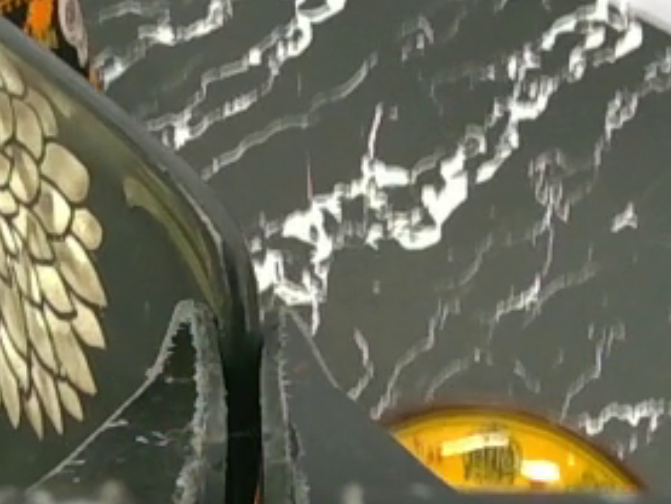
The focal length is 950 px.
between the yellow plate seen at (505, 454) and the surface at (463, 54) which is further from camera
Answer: The surface at (463, 54).
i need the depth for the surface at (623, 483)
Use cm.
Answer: 37.0 centimetres.
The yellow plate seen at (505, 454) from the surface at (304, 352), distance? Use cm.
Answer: 27.8 centimetres.
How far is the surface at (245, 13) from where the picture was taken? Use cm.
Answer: 55.0 centimetres.
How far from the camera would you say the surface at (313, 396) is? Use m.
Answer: 0.105 metres.
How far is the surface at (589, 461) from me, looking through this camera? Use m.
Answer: 0.375 metres.
